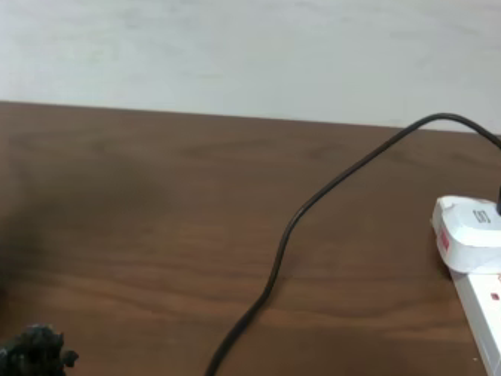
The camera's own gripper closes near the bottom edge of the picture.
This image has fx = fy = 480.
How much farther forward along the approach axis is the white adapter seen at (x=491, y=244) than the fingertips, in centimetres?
The approach depth from the fingertips to the white adapter seen at (x=491, y=244) is about 21.5 cm.
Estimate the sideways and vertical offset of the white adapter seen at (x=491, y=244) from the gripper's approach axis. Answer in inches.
The alignment correction needed for the white adapter seen at (x=491, y=244) in the gripper's frame is 5.4 in to the right and 3.8 in down.
